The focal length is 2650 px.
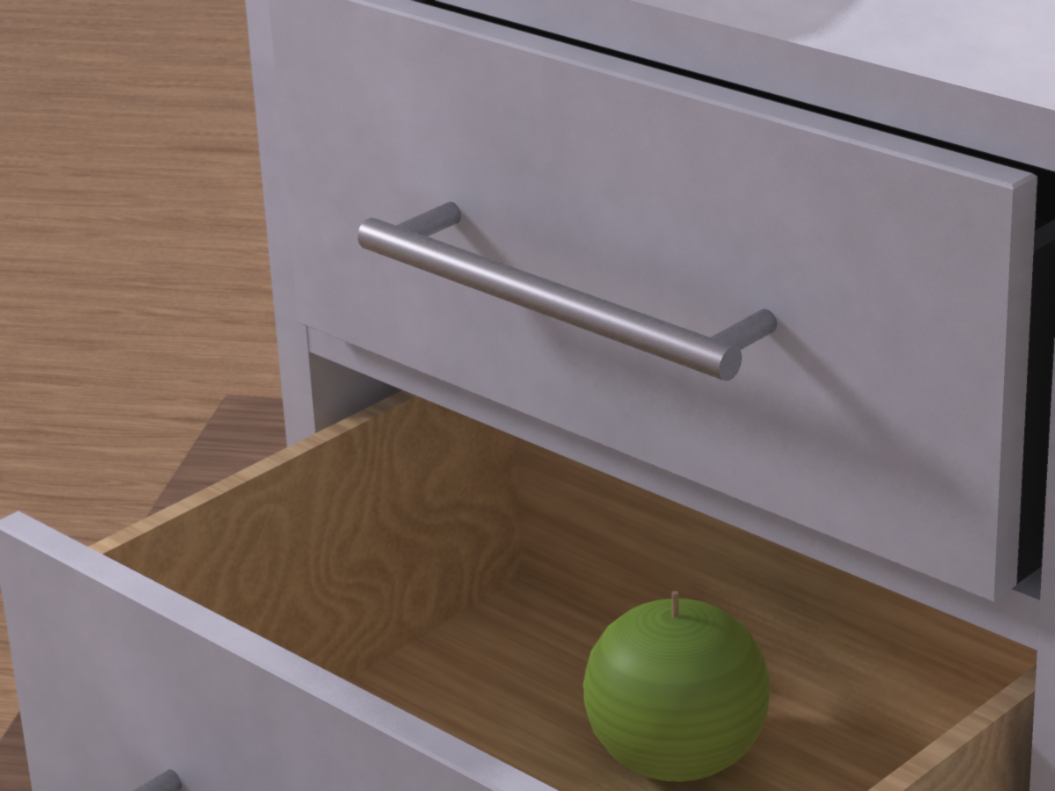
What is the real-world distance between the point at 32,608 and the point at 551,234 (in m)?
0.222

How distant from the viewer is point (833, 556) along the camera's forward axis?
858 mm

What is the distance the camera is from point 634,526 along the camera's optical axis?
1061 millimetres

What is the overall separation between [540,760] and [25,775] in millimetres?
208

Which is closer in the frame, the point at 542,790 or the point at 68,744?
the point at 542,790

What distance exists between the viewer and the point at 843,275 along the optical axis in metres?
0.794

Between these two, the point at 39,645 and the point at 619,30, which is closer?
the point at 619,30

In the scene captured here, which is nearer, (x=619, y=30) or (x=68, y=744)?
(x=619, y=30)

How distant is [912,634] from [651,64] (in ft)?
0.874

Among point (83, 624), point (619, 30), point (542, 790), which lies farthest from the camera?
point (83, 624)

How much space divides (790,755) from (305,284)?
0.254 meters

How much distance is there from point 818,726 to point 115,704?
0.279 meters

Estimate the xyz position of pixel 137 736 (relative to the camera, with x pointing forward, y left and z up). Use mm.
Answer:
(895, 131, -115)

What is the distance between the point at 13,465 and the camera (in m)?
3.048

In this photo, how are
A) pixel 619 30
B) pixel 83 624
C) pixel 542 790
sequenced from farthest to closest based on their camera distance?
1. pixel 83 624
2. pixel 619 30
3. pixel 542 790

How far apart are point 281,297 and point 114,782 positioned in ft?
0.665

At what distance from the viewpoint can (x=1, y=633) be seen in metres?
2.725

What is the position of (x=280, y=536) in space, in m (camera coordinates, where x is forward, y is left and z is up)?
(1.006, 0.094, -0.053)

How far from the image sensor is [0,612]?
276.2 centimetres

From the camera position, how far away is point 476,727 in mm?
1026

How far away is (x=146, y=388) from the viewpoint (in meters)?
3.207

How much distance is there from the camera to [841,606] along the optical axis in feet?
3.264

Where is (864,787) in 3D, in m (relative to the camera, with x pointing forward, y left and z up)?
(0.981, -0.125, -0.145)
